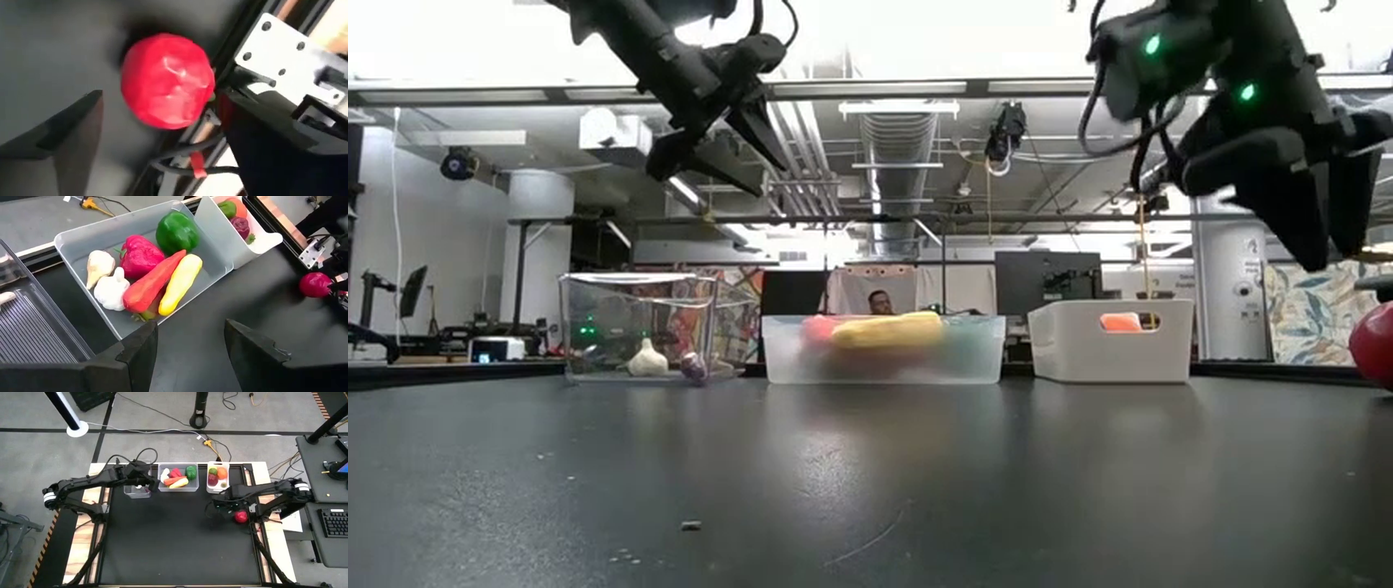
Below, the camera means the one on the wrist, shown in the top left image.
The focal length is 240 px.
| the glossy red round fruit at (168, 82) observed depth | 0.157 m |
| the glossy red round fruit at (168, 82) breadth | 0.067 m |
